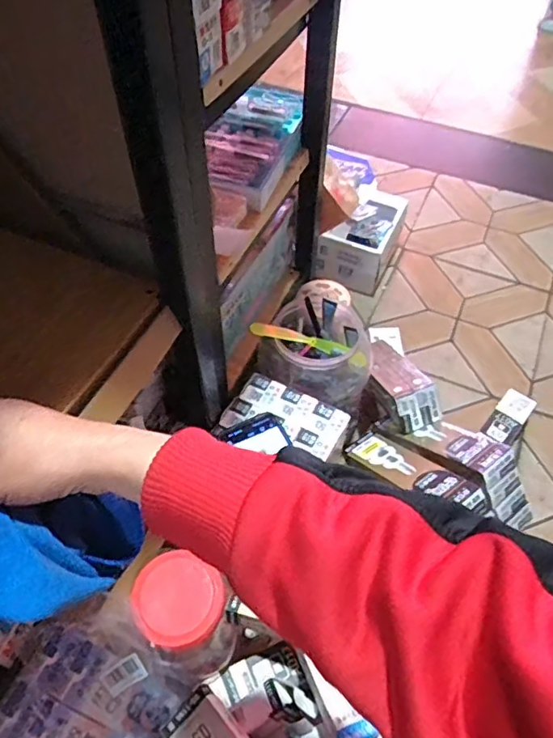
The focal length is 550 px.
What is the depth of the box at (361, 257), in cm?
106.5
